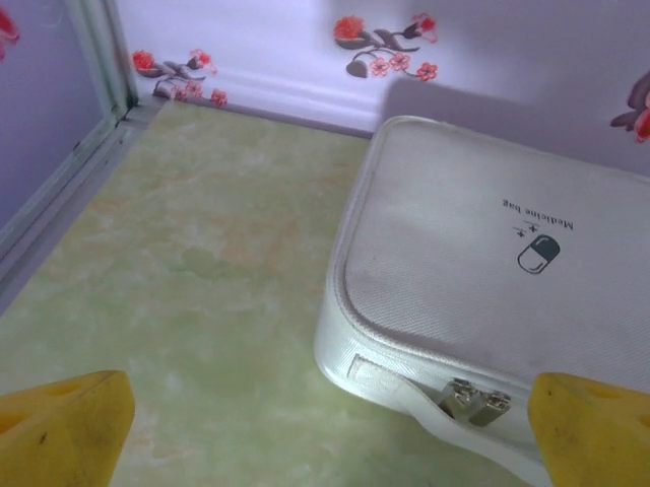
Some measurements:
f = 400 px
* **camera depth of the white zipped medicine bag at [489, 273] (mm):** 242
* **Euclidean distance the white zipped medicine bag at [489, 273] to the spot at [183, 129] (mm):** 350
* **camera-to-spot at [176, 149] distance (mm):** 413
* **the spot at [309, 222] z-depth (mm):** 371
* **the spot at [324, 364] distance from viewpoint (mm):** 269
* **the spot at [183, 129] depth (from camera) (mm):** 435
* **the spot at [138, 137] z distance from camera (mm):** 439
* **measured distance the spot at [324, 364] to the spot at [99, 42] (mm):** 417
